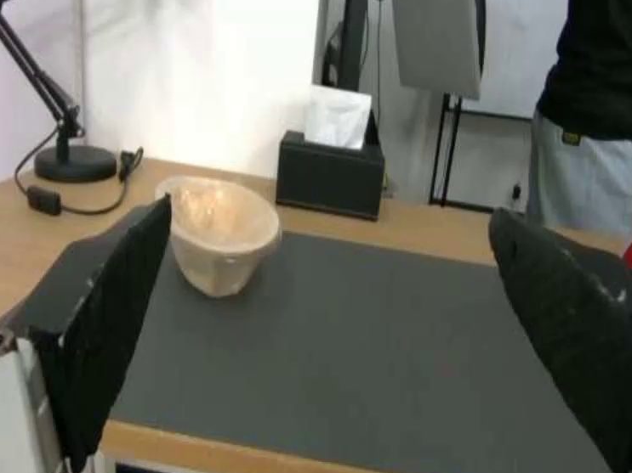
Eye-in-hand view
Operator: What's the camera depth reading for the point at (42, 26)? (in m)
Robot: Maybe 0.870 m.
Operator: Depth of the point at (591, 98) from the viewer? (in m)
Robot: Approximately 1.218 m.
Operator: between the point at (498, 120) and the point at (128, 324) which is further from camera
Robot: Probably the point at (498, 120).
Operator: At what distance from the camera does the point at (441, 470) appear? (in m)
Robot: Roughly 0.332 m.
